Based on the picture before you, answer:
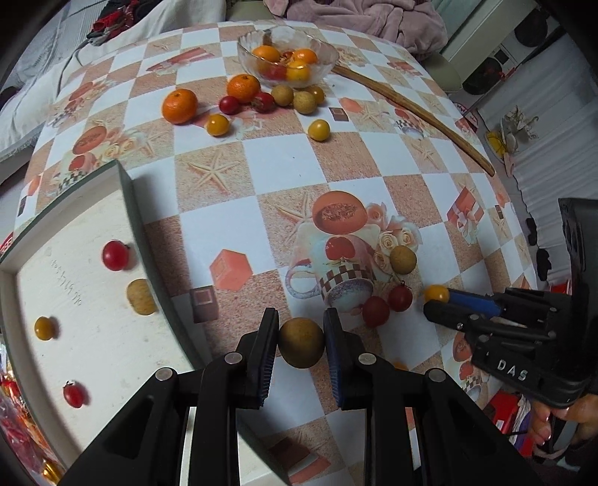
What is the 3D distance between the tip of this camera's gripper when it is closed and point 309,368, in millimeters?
62

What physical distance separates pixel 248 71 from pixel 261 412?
34.1 centimetres

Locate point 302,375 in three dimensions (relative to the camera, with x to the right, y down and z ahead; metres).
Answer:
(0.001, 0.092, 0.160)

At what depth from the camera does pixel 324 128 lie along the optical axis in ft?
0.67

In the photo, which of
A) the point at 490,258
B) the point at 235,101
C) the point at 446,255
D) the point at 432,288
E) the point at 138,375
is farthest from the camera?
the point at 490,258

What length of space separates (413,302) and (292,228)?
0.433 feet

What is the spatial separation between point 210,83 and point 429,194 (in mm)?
301

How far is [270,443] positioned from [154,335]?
0.12m

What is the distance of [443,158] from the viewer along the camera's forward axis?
26.9 cm

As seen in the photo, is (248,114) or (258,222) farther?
(248,114)

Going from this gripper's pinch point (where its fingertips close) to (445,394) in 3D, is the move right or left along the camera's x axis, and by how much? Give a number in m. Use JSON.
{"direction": "right", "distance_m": 0.045}

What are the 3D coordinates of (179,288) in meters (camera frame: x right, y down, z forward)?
(-0.091, 0.025, 0.155)

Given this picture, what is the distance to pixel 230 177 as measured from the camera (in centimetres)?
18.6

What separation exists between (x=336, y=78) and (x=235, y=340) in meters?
0.35

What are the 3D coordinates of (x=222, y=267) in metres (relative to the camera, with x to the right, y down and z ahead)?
(-0.059, 0.009, 0.166)

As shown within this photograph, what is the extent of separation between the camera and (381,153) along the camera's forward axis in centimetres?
23.5

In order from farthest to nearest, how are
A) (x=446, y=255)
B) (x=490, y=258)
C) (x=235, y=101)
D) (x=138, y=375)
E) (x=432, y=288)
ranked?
(x=490, y=258)
(x=446, y=255)
(x=235, y=101)
(x=432, y=288)
(x=138, y=375)

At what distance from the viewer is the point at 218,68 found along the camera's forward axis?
0.22 m

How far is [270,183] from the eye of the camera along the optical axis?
0.632ft

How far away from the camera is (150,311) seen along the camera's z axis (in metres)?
0.13

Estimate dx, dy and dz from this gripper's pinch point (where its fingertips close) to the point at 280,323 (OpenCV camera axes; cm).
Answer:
(-1.5, 1.6, 3.5)

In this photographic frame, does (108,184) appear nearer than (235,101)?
Yes

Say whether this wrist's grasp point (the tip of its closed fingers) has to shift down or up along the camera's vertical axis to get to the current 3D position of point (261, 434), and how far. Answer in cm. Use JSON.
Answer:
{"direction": "down", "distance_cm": 10.6}

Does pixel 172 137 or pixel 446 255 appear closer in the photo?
pixel 172 137

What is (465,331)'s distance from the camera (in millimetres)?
123

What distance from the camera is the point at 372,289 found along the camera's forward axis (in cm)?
19.0

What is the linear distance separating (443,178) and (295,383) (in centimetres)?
29.7
